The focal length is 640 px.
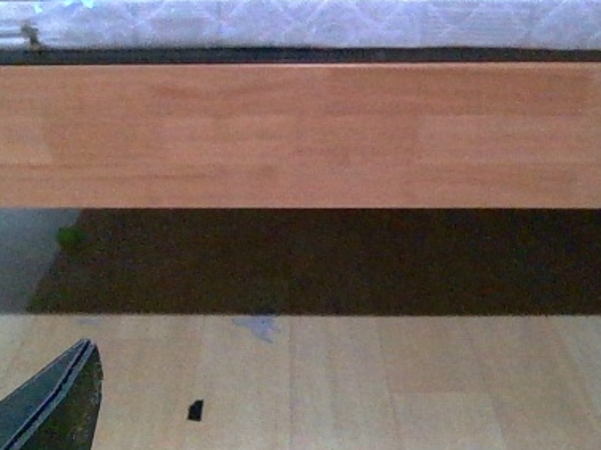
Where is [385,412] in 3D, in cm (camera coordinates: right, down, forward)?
(10.7, 23.7, 79.9)

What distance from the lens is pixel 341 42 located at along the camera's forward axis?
2.165ft

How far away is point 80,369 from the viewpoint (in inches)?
3.63

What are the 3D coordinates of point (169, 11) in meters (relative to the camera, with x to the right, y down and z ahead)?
(-0.135, -0.219, 0.649)

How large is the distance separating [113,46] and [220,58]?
0.113 metres

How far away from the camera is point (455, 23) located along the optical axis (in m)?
0.652

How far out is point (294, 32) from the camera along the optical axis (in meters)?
0.658

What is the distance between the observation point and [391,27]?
25.79 inches

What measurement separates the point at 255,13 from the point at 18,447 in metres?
0.624

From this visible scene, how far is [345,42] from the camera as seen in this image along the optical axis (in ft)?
2.165

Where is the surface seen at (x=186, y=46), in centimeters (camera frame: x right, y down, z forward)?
(-12.0, -18.9, 67.1)

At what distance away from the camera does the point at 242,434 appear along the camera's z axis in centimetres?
77.1

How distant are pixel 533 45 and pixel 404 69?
0.138 meters

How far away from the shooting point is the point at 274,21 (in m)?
0.654

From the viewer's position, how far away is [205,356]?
2.917ft
